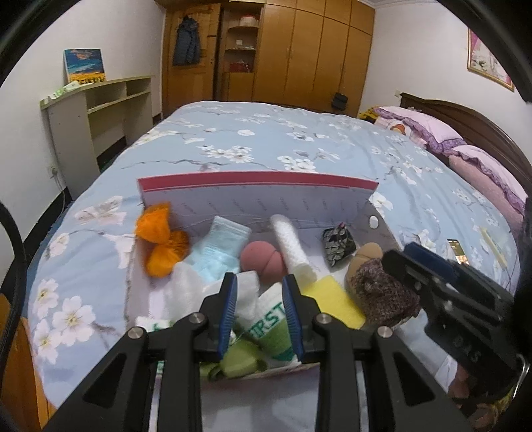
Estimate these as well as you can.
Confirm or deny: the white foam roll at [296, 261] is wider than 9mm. Yes
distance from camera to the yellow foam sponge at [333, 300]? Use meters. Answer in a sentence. The yellow foam sponge at [333, 300] sits 0.177m from the camera.
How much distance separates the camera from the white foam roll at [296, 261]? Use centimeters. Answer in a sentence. Measured from the camera, the white foam roll at [296, 261] is 17.1cm away.
